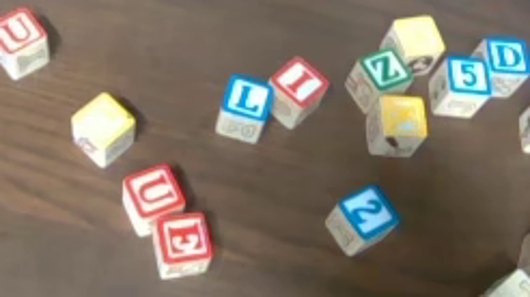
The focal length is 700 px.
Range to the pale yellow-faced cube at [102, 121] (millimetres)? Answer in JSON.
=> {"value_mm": 447}
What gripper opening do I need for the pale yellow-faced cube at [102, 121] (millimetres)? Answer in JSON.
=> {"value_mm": 39}
